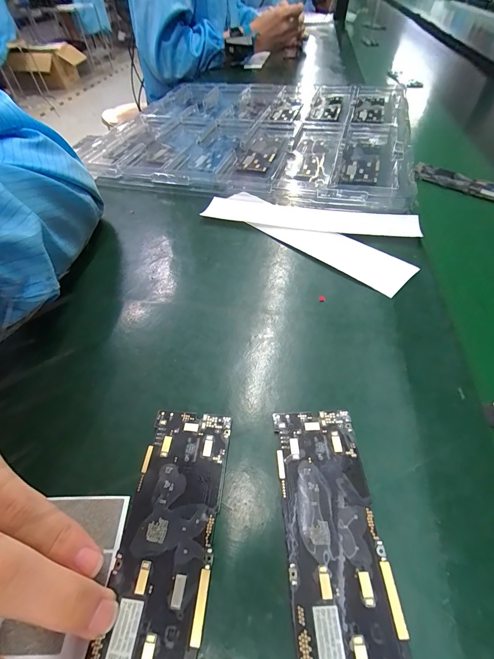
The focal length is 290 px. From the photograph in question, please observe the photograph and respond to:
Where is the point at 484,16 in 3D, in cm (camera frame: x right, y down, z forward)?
(72.4, -95.2, 87.0)

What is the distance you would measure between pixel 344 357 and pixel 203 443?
0.358 ft

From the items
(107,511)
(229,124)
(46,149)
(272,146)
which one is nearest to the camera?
(107,511)

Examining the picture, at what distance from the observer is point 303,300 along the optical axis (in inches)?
9.14

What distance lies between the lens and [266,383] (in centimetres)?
18.9

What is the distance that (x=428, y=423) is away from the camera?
164mm

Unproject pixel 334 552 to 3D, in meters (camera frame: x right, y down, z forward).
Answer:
(0.040, 0.102, 0.131)

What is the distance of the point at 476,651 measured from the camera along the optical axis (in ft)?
0.363

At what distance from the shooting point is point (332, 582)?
125 mm

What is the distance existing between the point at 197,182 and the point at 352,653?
40.0 centimetres

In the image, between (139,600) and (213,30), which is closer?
(139,600)

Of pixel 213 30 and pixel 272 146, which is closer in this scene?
pixel 272 146

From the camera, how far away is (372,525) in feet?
0.450

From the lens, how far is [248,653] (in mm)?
114

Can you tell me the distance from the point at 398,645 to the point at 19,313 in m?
0.258

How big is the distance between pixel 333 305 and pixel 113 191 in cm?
32.0

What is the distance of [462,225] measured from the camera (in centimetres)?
30.5

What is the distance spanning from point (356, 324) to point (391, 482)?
107 millimetres

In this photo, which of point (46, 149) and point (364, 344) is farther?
point (46, 149)

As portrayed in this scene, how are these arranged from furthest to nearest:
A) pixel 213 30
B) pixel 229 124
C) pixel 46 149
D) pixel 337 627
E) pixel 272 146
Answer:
pixel 213 30 > pixel 229 124 > pixel 272 146 > pixel 46 149 > pixel 337 627

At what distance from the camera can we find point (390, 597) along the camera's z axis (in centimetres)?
12.1

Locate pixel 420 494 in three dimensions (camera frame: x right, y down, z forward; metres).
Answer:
(0.088, 0.084, 0.145)

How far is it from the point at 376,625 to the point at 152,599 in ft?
0.309
